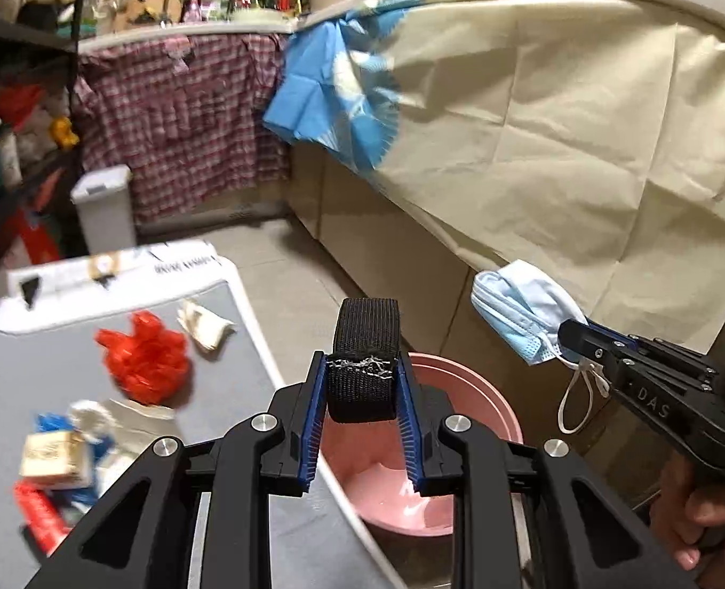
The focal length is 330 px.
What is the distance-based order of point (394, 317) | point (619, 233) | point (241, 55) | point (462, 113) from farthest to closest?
point (241, 55)
point (462, 113)
point (619, 233)
point (394, 317)

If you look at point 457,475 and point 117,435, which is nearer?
point 457,475

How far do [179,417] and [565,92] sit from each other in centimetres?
53.1

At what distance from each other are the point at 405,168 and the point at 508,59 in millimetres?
238

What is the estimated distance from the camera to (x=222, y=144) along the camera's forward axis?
1022 millimetres

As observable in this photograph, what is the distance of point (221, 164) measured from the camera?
106.1cm

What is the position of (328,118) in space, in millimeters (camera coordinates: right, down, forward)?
(-81, -419, 704)

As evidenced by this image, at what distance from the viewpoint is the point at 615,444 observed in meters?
0.311

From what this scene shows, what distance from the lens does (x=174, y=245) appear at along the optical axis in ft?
1.592

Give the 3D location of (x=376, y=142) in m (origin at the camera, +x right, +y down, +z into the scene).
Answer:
(0.025, -0.265, 0.531)

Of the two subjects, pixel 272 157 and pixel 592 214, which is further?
pixel 272 157

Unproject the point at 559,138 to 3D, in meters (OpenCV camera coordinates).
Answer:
(0.214, -0.166, 0.280)

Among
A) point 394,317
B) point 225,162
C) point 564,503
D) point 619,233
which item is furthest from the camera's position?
point 225,162

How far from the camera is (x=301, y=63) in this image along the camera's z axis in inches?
28.60

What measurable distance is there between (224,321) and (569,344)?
0.337 meters

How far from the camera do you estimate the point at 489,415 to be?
0.395 metres

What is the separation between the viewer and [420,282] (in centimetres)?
62.8

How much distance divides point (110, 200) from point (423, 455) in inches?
42.13

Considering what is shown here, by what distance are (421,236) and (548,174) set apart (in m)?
0.309

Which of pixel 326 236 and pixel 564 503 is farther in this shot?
pixel 326 236

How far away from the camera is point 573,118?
0.259m

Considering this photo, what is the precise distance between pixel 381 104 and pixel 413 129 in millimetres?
95

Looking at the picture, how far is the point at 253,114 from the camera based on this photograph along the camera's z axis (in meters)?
1.003
